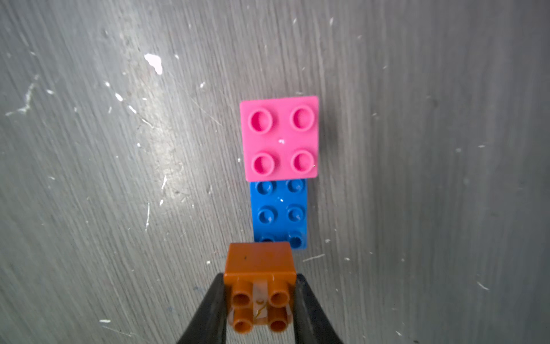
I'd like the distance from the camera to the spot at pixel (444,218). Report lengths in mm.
131 millimetres or so.
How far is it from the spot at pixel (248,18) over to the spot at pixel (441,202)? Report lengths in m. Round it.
I get 0.16 metres.
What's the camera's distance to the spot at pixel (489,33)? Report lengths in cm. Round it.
Its depth is about 10 centimetres.
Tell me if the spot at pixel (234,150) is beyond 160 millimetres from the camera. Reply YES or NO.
NO
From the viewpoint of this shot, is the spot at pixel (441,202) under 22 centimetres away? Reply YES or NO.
YES
